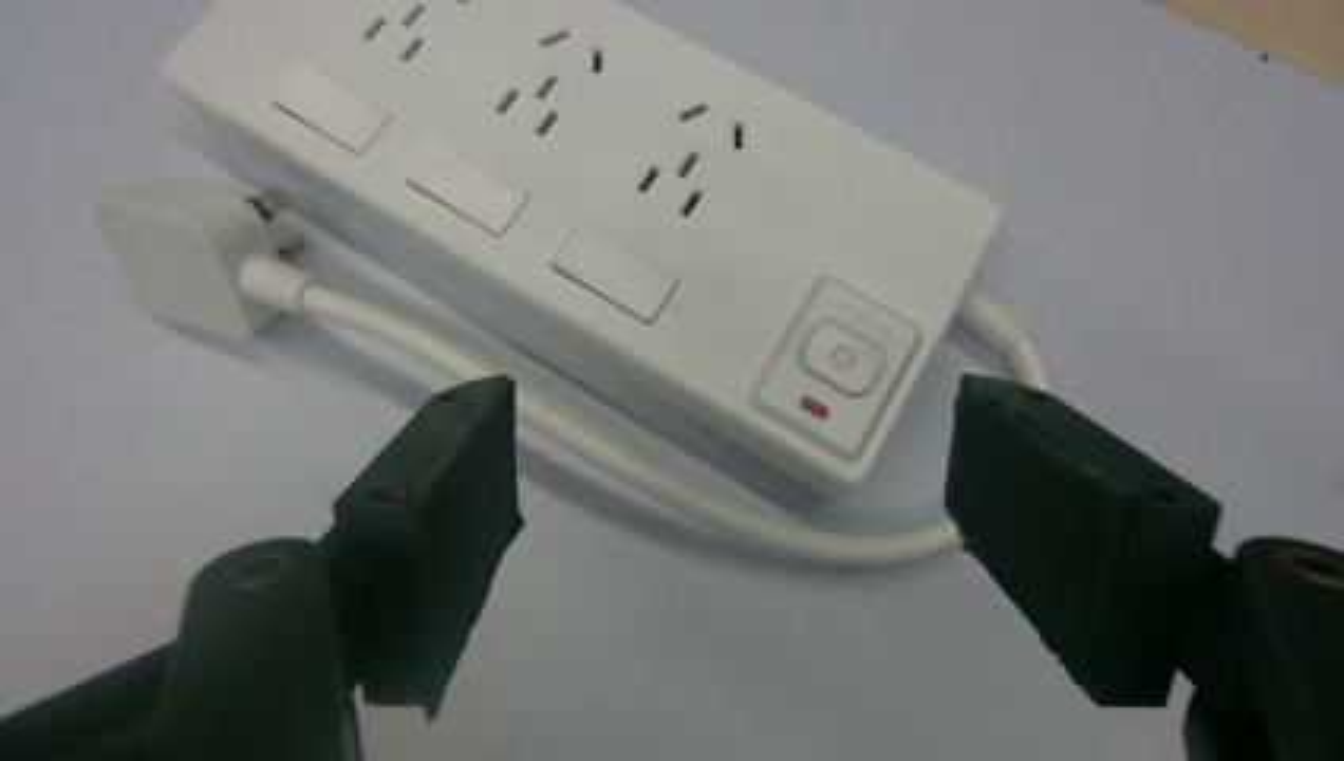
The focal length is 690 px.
1. What's the minimum gripper opening that fits around the power button located at <841, 356>?
1.8 cm
2. Tell me the distance between the power button located at <841, 356> and the power strip located at <730, 252>.
3.7 cm
3. How far back from the lens is the power strip located at <730, 252>?
17.0 cm
4. What's the camera depth reading for the white plug located at <185, 229>?
15.6 cm
